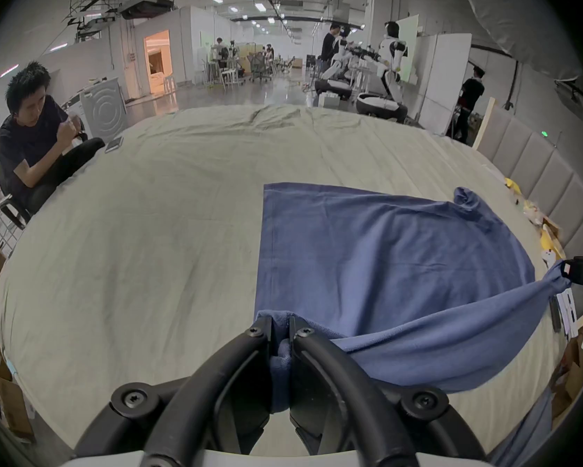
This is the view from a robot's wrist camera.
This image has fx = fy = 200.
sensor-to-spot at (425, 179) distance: 428 mm
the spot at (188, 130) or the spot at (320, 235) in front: the spot at (320, 235)
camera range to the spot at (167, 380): 134 mm
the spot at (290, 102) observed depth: 2928 mm
